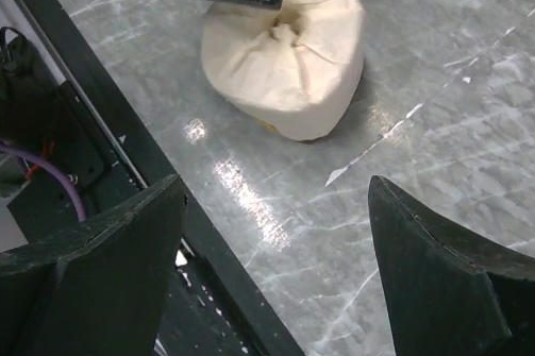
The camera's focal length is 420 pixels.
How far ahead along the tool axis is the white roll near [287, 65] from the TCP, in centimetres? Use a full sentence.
The approach depth from the fingertips to the white roll near [287, 65] is about 12.7 centimetres.
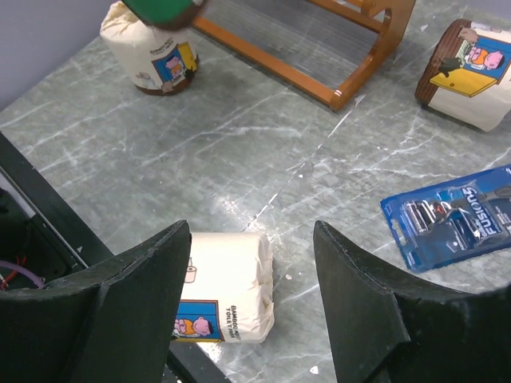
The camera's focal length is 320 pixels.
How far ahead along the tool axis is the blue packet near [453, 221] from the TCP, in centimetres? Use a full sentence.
The approach depth from the fingertips to the blue packet near [453, 221] is about 14.0 centimetres.
